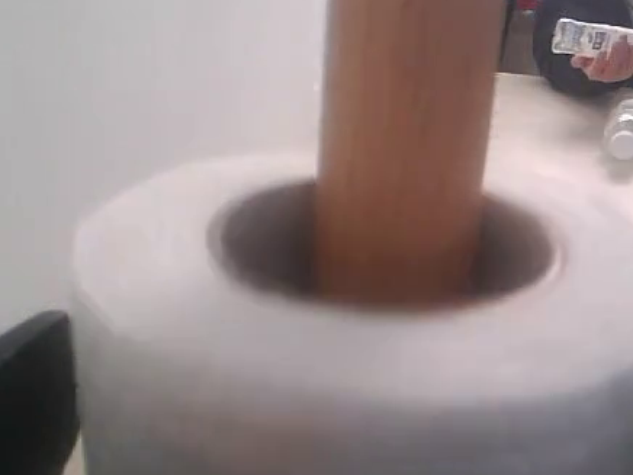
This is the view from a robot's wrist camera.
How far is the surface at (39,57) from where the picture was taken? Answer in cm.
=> Maybe 51.2 cm.
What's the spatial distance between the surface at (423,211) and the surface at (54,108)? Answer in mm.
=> That's roughly 498 mm.
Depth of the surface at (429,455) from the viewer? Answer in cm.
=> That's 6.9 cm.
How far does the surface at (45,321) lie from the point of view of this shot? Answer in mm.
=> 111 mm.
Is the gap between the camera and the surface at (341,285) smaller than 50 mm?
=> Nope.
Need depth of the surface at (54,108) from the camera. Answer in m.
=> Roughly 0.537 m.
